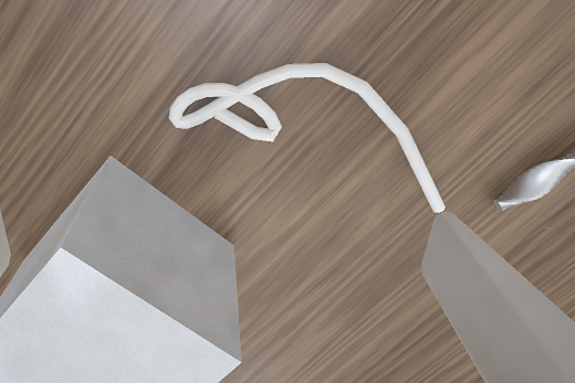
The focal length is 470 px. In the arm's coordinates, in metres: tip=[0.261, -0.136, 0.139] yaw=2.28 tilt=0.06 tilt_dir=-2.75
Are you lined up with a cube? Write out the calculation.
Cube: at (110, 320)
Going straight down, the gripper lands at: (217, 132)
Offset right in the picture ≈ -0.029 m
Offset up in the picture ≈ -0.033 m
Picture right, in the arm's axes = (cos(yaw), sin(yaw)) = (cos(2.28), sin(2.28)) = (-0.651, 0.759)
Picture up, in the arm's axes = (-sin(yaw), cos(yaw)) = (-0.759, -0.651)
Move = offset right × picture right + offset up × picture up = -0.029 × (-0.651, 0.759) + (-0.033) × (-0.759, -0.651) = (0.044, -0.001) m
Target = tip + move = (0.261, -0.136) + (0.044, -0.001) = (0.305, -0.137) m
Length of the move = √(0.044² + (-0.001)²) = 0.044 m
Lined up (within 0.02 m)? 0.044 ≥ 0.02, so no
